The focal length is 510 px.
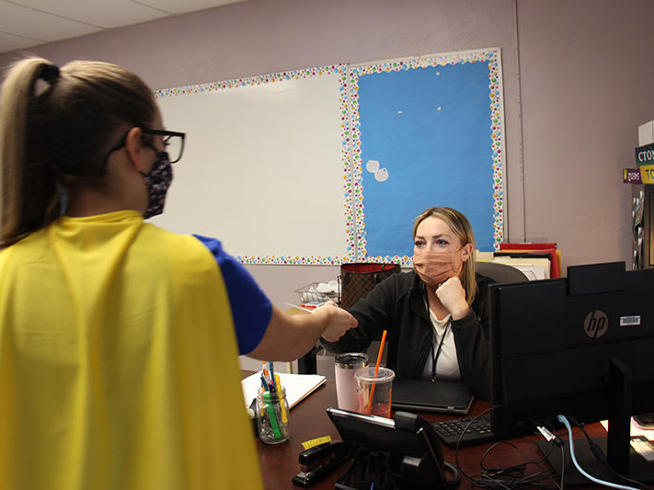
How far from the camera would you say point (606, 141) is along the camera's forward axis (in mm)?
2858

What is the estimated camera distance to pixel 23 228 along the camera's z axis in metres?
0.86

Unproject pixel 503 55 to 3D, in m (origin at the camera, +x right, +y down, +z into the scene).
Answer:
(1.05, -1.12, 3.00)

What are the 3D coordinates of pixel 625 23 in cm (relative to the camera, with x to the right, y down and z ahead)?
(164, -122, 277)

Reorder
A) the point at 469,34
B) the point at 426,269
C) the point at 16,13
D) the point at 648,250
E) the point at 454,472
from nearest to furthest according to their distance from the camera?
the point at 454,472, the point at 426,269, the point at 648,250, the point at 469,34, the point at 16,13

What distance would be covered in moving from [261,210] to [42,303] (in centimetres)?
300

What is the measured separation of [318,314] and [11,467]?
667mm

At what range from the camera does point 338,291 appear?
3.23 meters

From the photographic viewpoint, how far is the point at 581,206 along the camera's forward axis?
9.63ft

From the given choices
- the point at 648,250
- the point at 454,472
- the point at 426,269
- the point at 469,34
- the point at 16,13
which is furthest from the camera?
the point at 16,13

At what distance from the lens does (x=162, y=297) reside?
2.56 feet

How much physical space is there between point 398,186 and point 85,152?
2.62 meters

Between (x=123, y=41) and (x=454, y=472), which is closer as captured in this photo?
(x=454, y=472)

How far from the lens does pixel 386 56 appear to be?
10.7 ft

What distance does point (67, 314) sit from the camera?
30.0 inches

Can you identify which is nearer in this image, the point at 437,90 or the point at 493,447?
the point at 493,447

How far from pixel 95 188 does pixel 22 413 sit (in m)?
0.37

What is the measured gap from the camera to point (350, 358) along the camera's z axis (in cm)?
137

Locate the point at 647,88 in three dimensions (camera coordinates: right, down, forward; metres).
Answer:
(1.75, -0.86, 2.76)

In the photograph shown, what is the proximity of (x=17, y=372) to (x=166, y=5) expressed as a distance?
11.5ft

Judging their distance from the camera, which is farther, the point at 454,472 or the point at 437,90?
the point at 437,90

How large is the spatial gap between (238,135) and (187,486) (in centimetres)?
324

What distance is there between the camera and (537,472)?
3.62 feet
